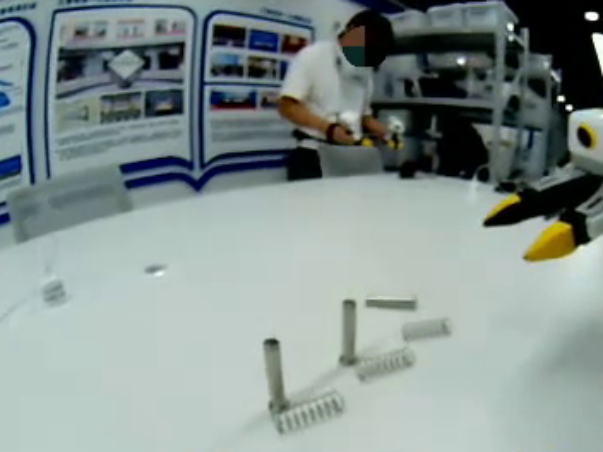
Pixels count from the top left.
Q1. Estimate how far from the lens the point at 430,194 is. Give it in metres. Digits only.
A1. 1.20

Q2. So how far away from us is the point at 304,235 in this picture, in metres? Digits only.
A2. 0.69

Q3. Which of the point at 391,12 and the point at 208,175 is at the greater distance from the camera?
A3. point at 391,12

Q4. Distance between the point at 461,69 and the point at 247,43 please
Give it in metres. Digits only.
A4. 1.86

